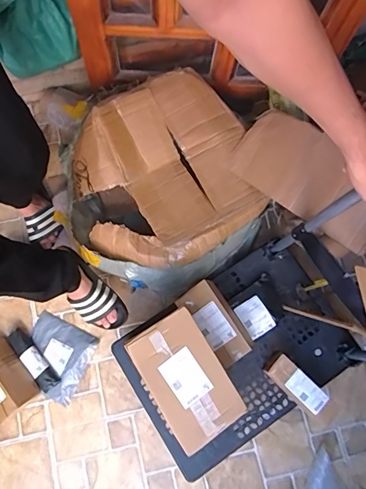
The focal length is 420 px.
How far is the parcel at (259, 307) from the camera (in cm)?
115.2
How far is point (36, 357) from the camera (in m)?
1.20
